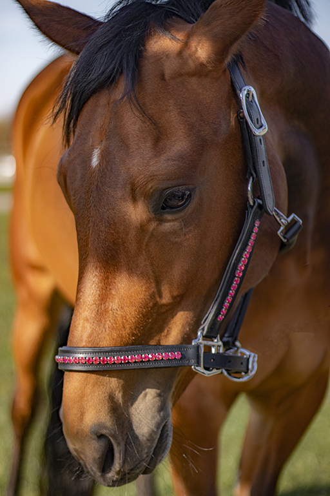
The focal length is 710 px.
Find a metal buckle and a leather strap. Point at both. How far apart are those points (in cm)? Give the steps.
Metal buckle: at (243, 99), depth ≈ 84.2 cm
Leather strap: at (146, 358), depth ≈ 82.6 cm
Offset in the image plane ≈ 32.6 cm
Depth offset = 84.2 − 82.6 = 1.6 cm
Total distance = √(offset in the image plane² + depth offset²) = √(32.6² + 1.6²) = 32.6 cm
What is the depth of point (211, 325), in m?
0.869
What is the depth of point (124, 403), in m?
0.823
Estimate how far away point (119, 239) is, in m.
0.805
